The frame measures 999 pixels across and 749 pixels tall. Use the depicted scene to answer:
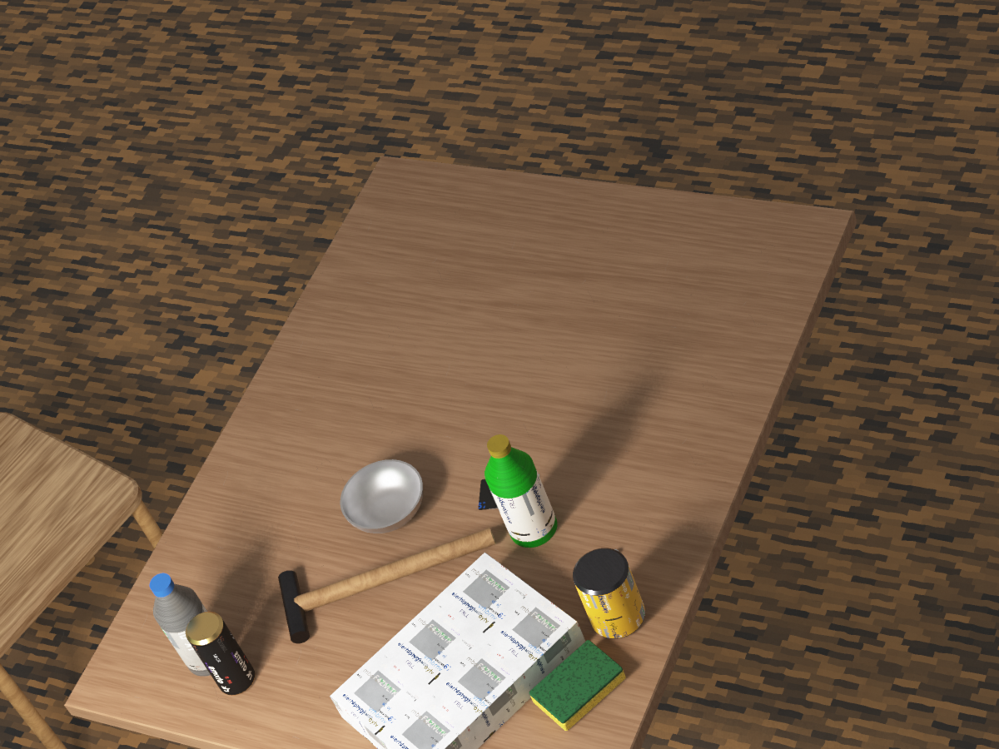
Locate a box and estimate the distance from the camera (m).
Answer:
[459, 664], 2.911 m

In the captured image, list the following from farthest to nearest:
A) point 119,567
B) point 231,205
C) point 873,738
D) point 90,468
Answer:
point 231,205
point 119,567
point 90,468
point 873,738

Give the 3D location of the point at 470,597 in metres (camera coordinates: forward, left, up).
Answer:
(2.976, 0.038, -0.298)

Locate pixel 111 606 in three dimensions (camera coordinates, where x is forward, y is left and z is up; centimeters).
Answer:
(442.6, 76.8, -45.9)

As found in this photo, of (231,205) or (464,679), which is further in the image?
(231,205)

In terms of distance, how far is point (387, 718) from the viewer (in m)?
2.89

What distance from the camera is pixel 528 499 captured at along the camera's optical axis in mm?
3000

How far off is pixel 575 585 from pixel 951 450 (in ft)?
4.79

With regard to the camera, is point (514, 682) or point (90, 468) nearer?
point (514, 682)

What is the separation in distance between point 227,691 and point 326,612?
17.5 cm

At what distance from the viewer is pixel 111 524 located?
155.17 inches

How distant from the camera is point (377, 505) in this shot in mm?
3190

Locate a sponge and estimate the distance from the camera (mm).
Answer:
(577, 685), 2880 mm

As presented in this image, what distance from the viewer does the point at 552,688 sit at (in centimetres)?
288.7

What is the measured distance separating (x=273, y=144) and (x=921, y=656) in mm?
2099

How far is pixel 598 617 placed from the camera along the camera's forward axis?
9.528ft

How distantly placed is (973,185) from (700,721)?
4.368 feet

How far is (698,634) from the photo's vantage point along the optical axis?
158.32 inches

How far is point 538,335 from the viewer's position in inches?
130.94
